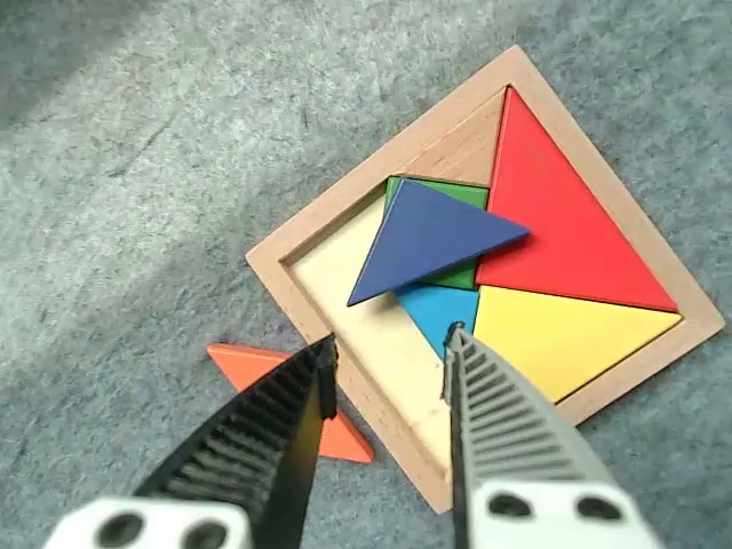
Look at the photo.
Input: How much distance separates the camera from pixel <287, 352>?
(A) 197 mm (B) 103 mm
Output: A
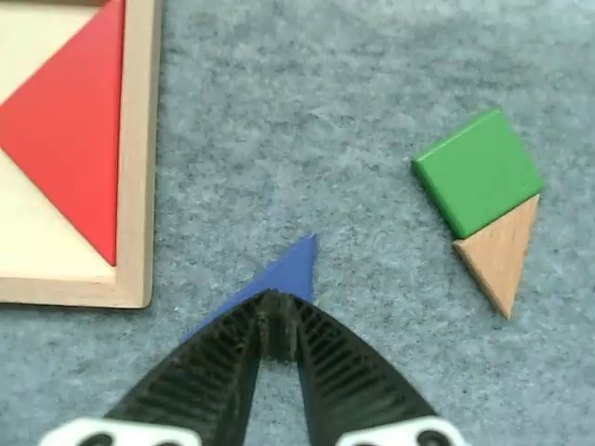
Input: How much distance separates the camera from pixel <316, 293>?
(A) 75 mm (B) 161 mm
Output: B
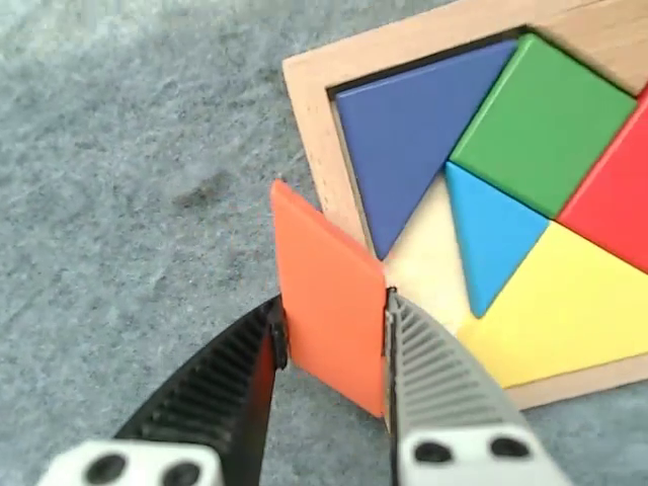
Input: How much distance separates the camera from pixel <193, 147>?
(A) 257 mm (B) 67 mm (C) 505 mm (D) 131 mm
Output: D
